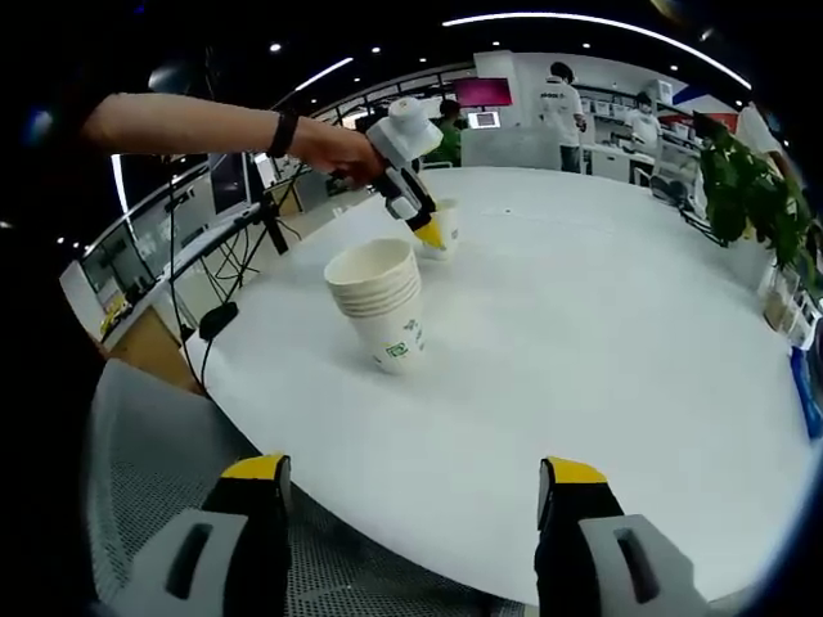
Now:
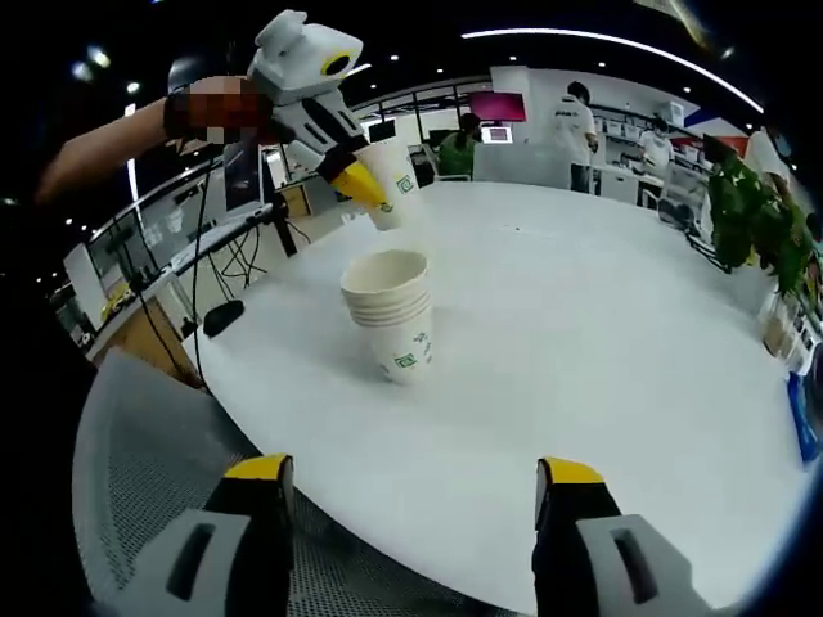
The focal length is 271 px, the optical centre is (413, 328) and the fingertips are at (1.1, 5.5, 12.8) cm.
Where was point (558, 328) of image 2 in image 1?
[555, 310]
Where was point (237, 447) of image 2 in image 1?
[236, 448]
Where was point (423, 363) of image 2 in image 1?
[416, 351]
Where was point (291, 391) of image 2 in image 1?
[287, 388]
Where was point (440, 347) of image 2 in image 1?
[434, 335]
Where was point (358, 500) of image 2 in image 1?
[359, 495]
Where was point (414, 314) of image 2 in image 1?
[401, 301]
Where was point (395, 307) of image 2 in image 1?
[381, 296]
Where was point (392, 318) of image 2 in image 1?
[379, 307]
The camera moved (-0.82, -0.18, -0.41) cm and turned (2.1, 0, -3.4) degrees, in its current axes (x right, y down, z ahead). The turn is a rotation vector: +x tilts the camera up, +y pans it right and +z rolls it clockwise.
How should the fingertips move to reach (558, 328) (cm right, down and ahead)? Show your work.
In image 1: (555, 310)
Lens distortion: small
Corrected for the turn = (555, 310) rotated by (-2.1, 0, 3.4) degrees = (555, 328)
Parallax in x = 555 - 558 = -3 px, too small to triangulate
Estimated depth ~ 29.3 cm
Right of the camera ~ 17.5 cm
Down from the camera ~ 0.0 cm
From the fingertips = (right, down, depth) - fingertips = (17.5, 0.0, 29.3) - (1.1, 5.5, 12.8) = (16.4, -5.5, 16.5) cm
Between the fingers? no
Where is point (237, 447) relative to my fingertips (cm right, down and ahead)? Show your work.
In image 1: (236, 448)
Lens distortion: too large to triangulate
Estimated depth ~ 23.2 cm
Right of the camera ~ -19.5 cm
Down from the camera ~ 13.3 cm
From the fingertips = (right, down, depth) - fingertips = (-19.5, 13.3, 23.2) - (1.1, 5.5, 12.8) = (-20.6, 7.8, 10.4) cm
Between the fingers? no
